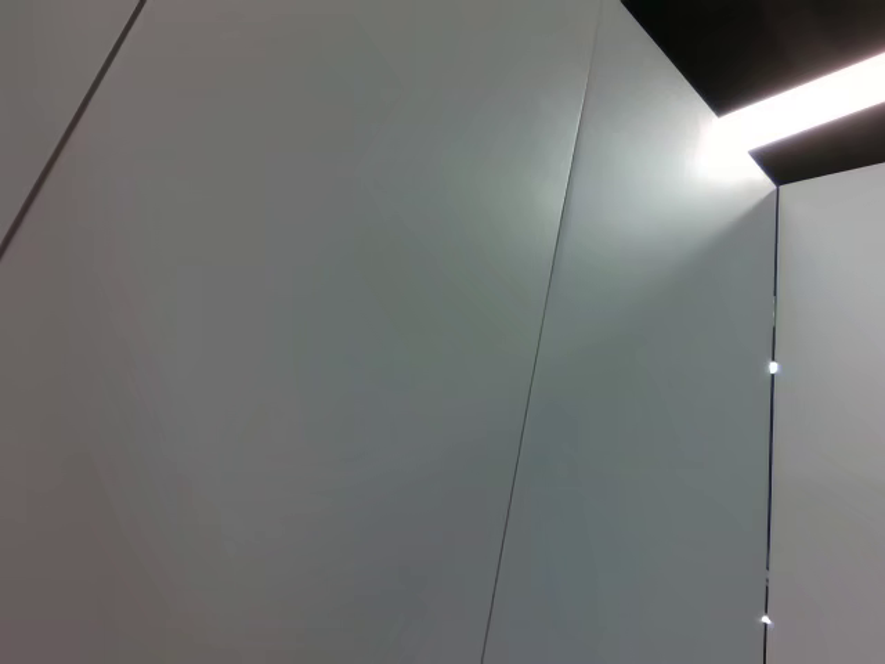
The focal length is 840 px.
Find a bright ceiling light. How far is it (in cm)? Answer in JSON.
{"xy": [852, 89], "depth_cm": 208.8}
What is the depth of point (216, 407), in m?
0.495
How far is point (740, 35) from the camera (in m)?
2.473
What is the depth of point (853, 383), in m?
1.011
